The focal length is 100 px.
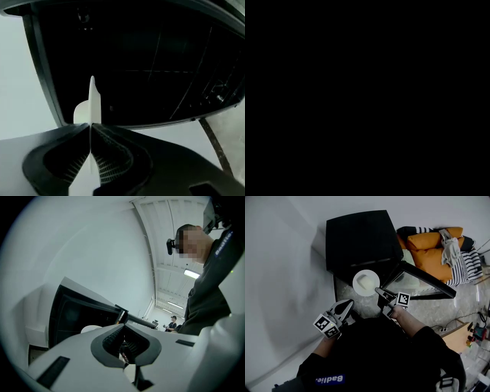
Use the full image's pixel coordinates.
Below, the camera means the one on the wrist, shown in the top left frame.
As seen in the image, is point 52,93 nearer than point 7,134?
Yes

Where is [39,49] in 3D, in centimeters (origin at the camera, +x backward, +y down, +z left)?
(-12.2, -7.7, 13.5)

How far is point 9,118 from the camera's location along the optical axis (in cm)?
50.1

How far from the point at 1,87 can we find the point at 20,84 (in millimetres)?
301

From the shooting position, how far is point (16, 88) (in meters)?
0.64

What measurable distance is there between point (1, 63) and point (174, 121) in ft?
3.89

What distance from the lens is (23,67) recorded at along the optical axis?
20.59 inches

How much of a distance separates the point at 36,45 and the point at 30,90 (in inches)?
34.28

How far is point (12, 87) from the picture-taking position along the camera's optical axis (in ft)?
2.04

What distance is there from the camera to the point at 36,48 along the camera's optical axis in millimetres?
119

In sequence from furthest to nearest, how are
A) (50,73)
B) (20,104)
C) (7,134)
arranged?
(20,104), (7,134), (50,73)

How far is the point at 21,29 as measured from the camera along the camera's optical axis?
34.5cm

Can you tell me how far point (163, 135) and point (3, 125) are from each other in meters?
1.13

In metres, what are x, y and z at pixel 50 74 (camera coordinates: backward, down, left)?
(-0.162, -0.040, 0.136)

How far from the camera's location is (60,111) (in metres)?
0.25

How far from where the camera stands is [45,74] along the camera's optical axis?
0.16 meters
